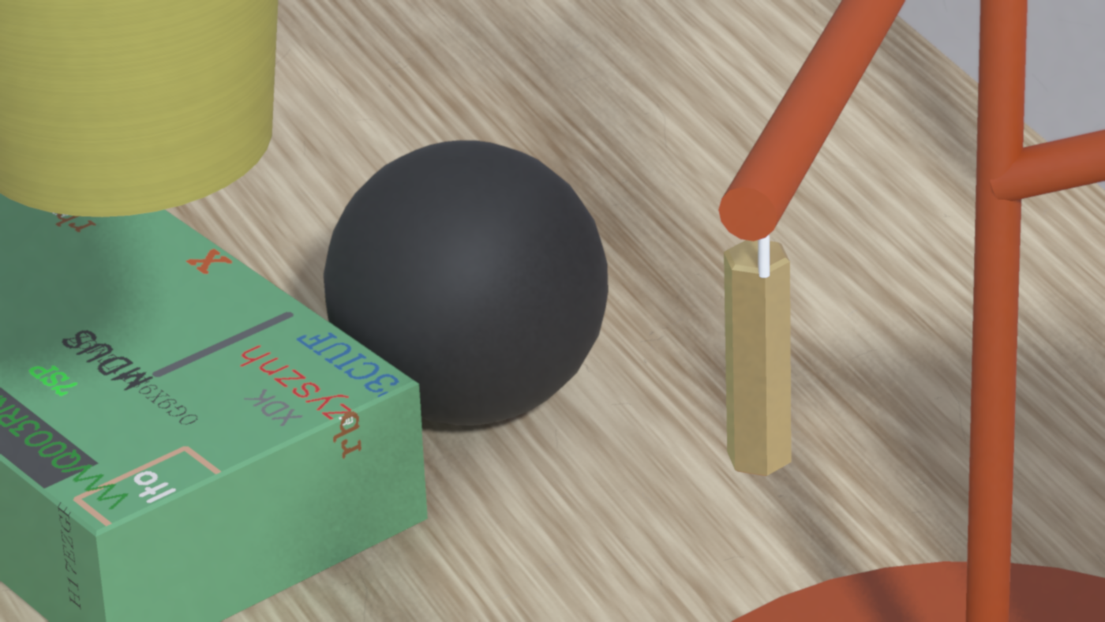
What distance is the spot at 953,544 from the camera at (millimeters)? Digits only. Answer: 913
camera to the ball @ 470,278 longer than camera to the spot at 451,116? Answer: No
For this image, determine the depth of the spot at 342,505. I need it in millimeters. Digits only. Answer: 908
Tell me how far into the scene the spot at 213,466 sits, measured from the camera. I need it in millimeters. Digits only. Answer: 882
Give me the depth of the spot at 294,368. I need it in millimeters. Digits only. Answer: 913
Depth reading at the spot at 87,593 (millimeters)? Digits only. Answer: 878
